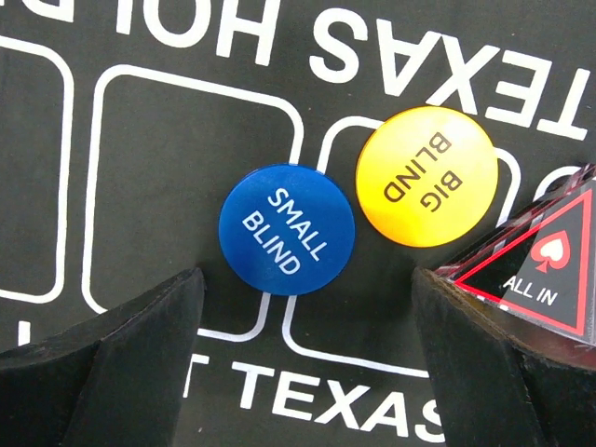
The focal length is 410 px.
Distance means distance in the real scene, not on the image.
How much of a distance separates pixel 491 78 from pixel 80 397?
5.60 inches

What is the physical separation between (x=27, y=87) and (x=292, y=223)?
100 millimetres

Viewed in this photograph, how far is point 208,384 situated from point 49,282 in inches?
2.90

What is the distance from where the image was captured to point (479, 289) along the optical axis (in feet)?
0.471

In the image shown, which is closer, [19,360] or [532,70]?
[19,360]

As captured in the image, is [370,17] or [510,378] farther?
[370,17]

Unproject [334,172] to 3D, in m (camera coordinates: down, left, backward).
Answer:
(-0.018, -0.013, -0.142)

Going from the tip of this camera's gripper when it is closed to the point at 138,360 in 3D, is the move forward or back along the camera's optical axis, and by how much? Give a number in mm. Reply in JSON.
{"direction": "back", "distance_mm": 58}

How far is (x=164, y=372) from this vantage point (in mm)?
106

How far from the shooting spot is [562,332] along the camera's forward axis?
149 millimetres

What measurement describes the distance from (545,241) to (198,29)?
138 millimetres

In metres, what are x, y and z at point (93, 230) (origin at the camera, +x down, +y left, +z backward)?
(0.003, 0.075, -0.151)

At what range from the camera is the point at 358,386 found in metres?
0.166

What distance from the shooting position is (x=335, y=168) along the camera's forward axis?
14.2cm

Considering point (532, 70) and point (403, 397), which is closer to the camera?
point (532, 70)

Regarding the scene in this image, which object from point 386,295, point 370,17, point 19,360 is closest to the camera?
point 19,360

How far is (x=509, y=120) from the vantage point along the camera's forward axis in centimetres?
13.6

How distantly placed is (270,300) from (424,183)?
0.071m

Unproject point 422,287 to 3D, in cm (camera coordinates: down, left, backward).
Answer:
(2.1, -4.1, -13.2)

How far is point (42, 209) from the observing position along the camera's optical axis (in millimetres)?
149

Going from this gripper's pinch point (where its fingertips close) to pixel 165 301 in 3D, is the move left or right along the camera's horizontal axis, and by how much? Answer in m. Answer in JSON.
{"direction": "left", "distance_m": 0.038}

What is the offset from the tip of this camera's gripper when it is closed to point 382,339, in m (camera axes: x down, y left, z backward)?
(0.018, -0.031, -0.011)

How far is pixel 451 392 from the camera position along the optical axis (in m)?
0.106

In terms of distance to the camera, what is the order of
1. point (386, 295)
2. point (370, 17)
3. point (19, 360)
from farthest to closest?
1. point (386, 295)
2. point (370, 17)
3. point (19, 360)

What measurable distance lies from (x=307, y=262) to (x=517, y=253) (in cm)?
7.5

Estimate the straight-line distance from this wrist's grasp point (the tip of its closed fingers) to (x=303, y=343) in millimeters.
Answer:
23

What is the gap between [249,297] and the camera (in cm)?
15.6
